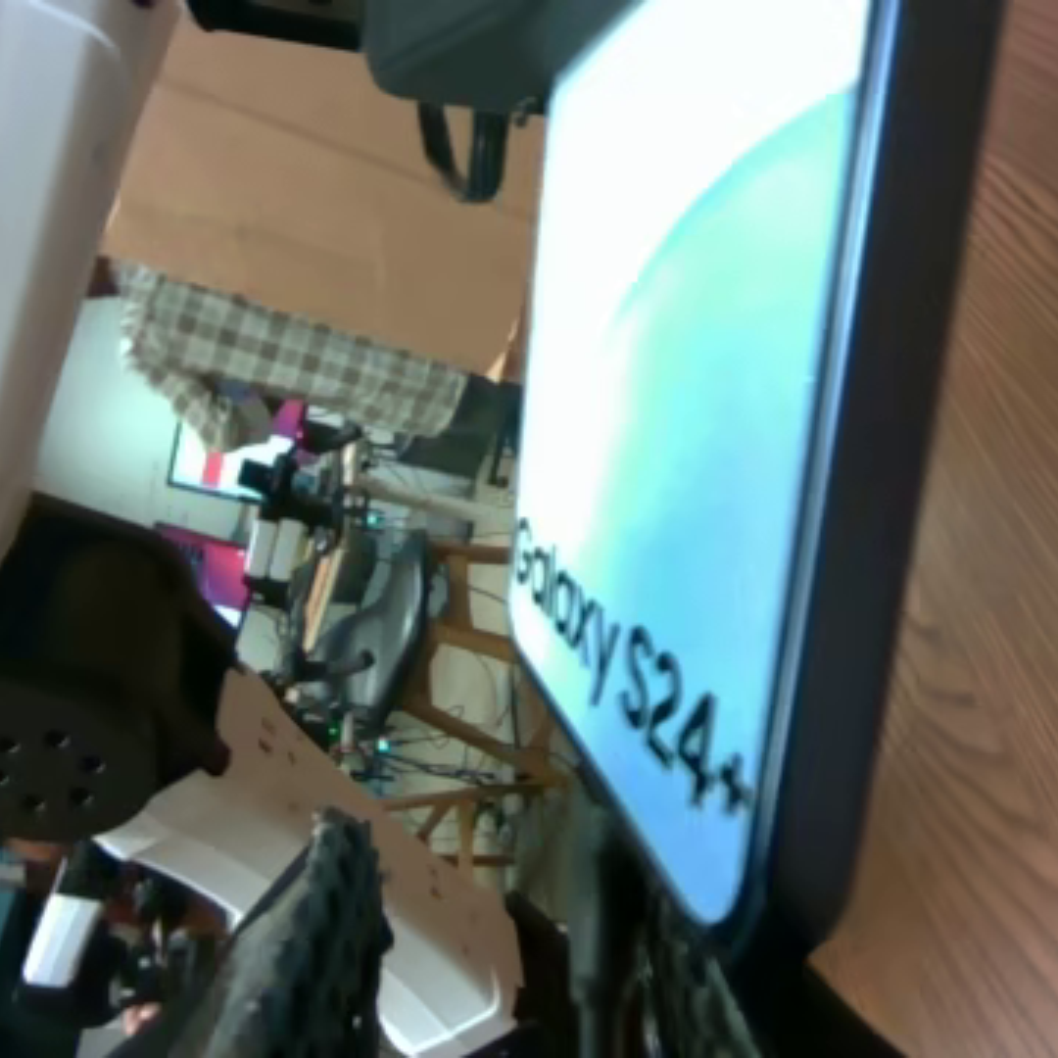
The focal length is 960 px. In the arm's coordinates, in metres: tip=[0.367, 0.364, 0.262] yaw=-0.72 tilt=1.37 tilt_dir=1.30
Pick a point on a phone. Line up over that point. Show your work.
Phone: at (762, 121)
Spot straight below the gripper: right of the picture
Gap right in the picture ~ 0.062 m, ignoring height (the point only appears left of the landing spot because of the viewpoint)
Gap up in the picture ~ 0.032 m
Picture right, in the arm's axes = (cos(yaw), sin(yaw)) = (cos(-0.72), sin(-0.72)) = (0.752, -0.659)
Picture up, in the arm's axes = (-sin(yaw), cos(yaw)) = (0.659, 0.752)
Move = gap right * picture right + gap up * picture up = 0.062 * (0.752, -0.659) + 0.032 * (0.659, 0.752) = (0.068, -0.017) m
New position = tip + move = (0.367, 0.364) + (0.068, -0.017) = (0.435, 0.347) m
Length of the move = sqrt(0.068**2 + (-0.017)**2) = 0.070 m
Lined up before the move (within 0.02 m)? 0.070 >= 0.02, so no
